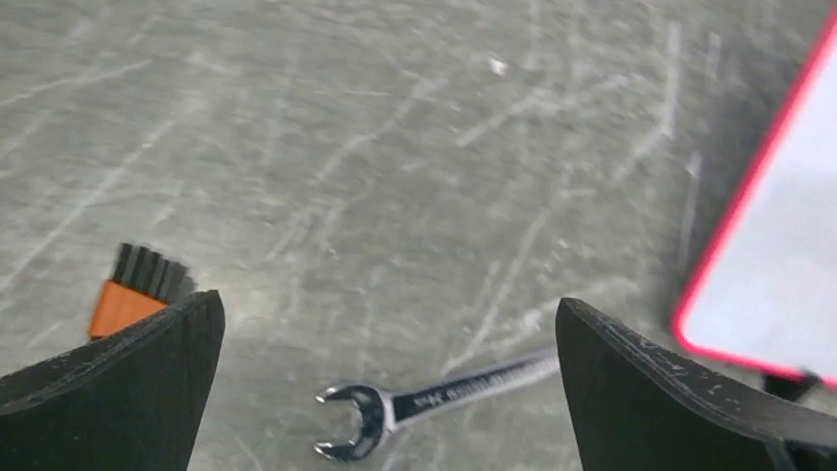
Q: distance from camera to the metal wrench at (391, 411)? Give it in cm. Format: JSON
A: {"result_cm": 35.6}
